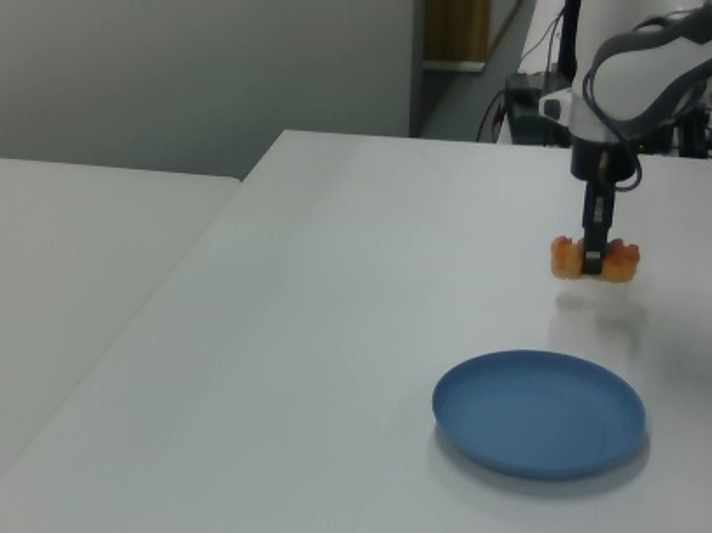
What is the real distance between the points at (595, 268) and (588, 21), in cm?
30.7
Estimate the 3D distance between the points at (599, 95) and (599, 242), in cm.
24.7
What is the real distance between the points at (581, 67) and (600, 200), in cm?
16.0
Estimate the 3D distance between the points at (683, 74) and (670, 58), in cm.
1.9
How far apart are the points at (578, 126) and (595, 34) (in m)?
0.109
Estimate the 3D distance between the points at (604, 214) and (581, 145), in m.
0.089
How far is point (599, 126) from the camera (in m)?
1.215
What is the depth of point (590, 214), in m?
1.293
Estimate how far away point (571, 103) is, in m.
1.239
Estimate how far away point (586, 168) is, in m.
1.258
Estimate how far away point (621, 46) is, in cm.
107.0
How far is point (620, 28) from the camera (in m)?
1.147
